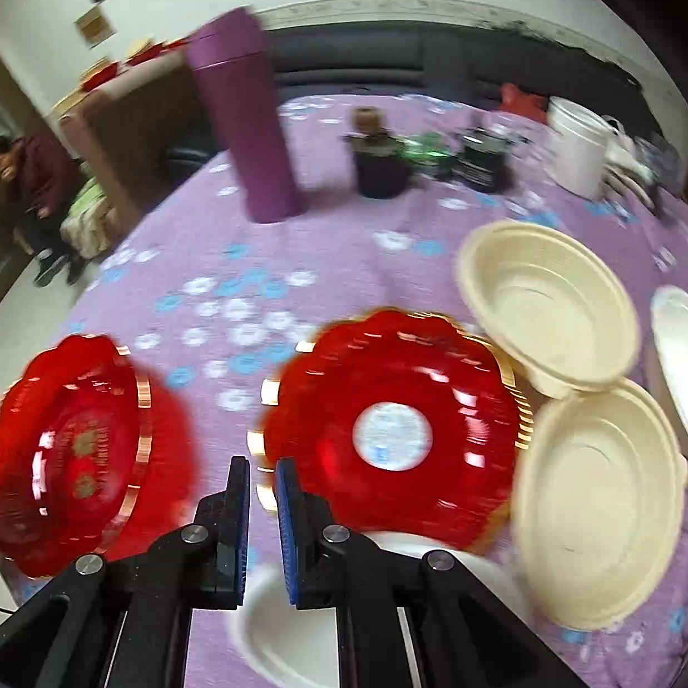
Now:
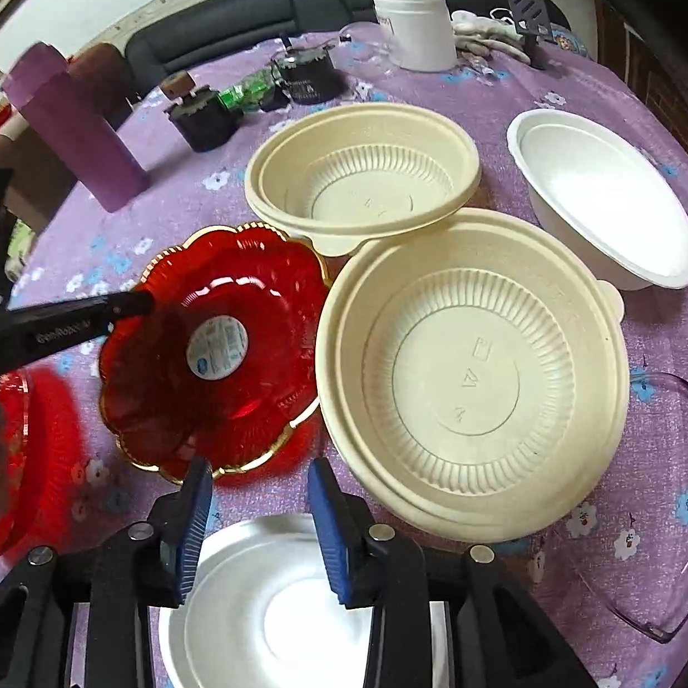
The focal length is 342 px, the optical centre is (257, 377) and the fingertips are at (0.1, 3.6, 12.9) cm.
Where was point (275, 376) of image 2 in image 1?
[458, 491]
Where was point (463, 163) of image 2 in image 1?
[627, 334]
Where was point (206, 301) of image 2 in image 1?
[397, 383]
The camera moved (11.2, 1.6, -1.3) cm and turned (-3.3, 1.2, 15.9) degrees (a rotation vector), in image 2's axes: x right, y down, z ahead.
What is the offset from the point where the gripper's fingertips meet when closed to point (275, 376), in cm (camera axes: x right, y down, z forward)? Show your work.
Same point in image 1: (458, 491)
Lens distortion: too large to triangulate
Depth by eye ≈ 18.6 cm
Right of the camera = (x - centre x) * depth / focal length = (275 - 257) * 18.6 / 342 = 1.0 cm
Down from the camera = (y - centre y) * depth / focal length = (376 - 377) * 18.6 / 342 = -0.1 cm
Offset = (right, down, depth) - fingertips = (1.0, -0.1, 18.6) - (0.1, 3.6, 12.9) = (0.9, -3.7, 5.7) cm
Between the fingers? no
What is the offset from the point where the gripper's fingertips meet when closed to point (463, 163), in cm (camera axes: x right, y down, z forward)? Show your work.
Same point in image 1: (627, 334)
Lens distortion: too large to triangulate
Depth by eye ≈ 14.1 cm
Right of the camera ≈ 11.9 cm
Down from the camera ≈ -12.3 cm
Offset = (right, down, depth) - fingertips = (11.9, -12.3, 14.1) - (0.1, 3.6, 12.9) = (11.8, -15.9, 1.2) cm
Between the fingers? no
